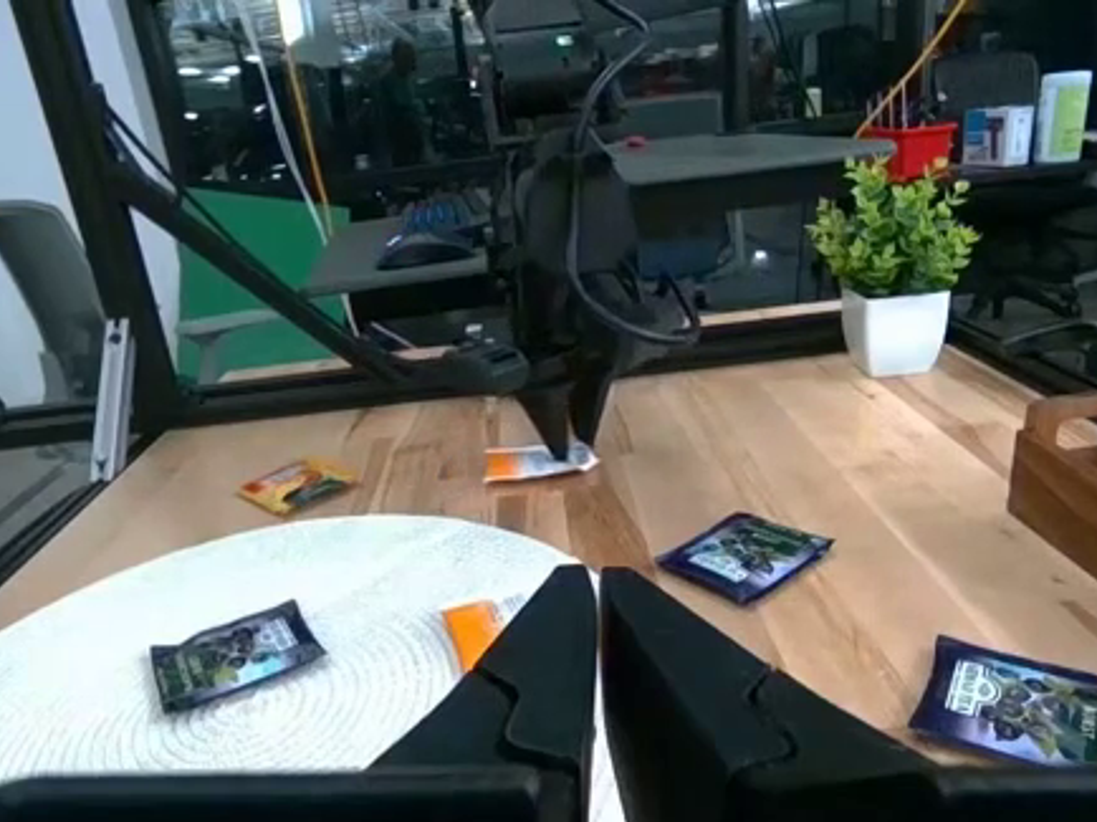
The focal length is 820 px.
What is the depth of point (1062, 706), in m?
0.31
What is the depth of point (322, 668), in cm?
38.9
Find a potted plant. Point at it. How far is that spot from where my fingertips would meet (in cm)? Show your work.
Where the fingertips would meet: at (609, 596), depth ≈ 10.9 cm
Potted plant: at (893, 244), depth ≈ 62.4 cm
Forward = object depth − fingertip depth = 62.4 − 10.9 = 51.5 cm
Right of the fingertips ≈ 26.8 cm
Down from the fingertips ≈ -18.1 cm
Straight-line distance = √(forward² + right² + down²) = √(51.5² + 26.8² + (-18.1)²) = 60.8 cm
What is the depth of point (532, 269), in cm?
45.5
